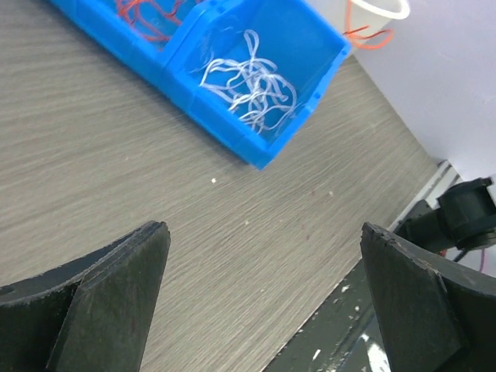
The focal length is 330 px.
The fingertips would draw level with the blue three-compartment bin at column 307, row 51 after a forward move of 406 mm.
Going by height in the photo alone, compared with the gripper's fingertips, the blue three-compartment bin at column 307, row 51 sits higher.
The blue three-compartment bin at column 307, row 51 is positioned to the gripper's right.
